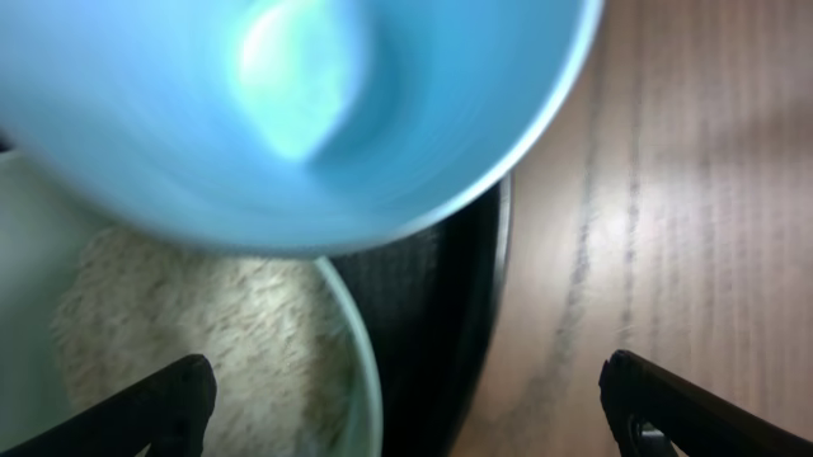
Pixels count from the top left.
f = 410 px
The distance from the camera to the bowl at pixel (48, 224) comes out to 122 millimeters.
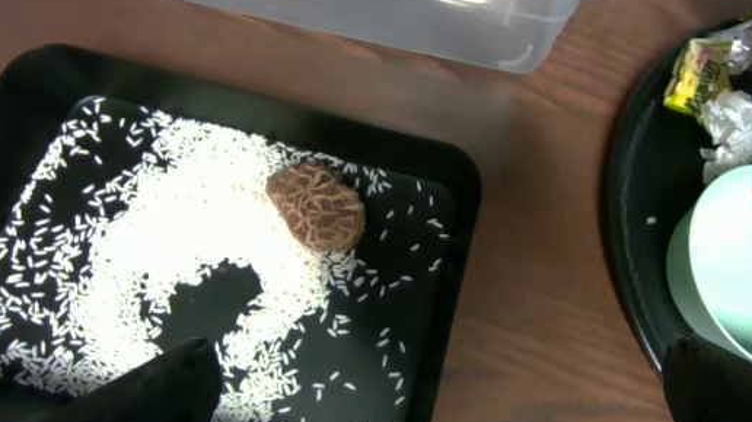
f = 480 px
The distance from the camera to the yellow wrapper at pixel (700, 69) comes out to 322 millimeters.
